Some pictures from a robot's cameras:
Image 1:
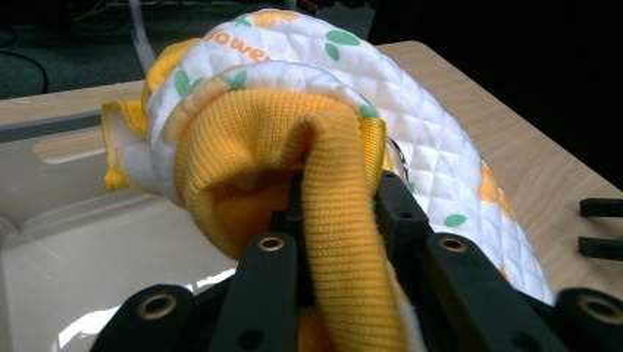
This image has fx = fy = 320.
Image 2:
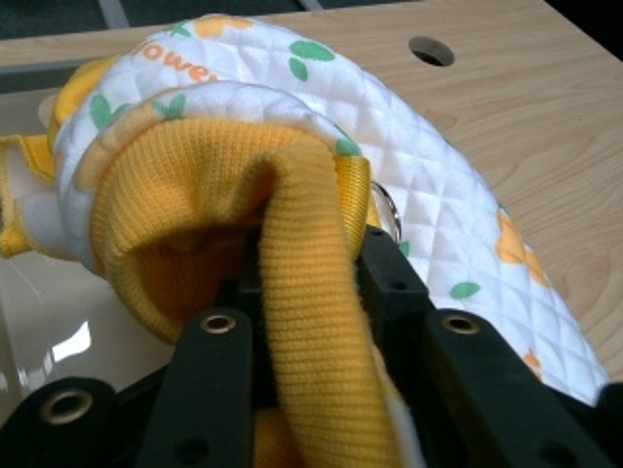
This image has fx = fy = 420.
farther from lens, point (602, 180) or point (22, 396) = point (602, 180)
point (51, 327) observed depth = 196 mm
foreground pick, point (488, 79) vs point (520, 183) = point (520, 183)
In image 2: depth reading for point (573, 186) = 374 mm
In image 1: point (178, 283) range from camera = 243 mm
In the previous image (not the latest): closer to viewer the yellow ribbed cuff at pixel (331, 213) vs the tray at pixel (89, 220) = the yellow ribbed cuff
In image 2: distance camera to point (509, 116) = 409 mm
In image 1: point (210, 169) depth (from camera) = 87 mm
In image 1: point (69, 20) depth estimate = 1363 mm
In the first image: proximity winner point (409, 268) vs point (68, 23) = point (409, 268)
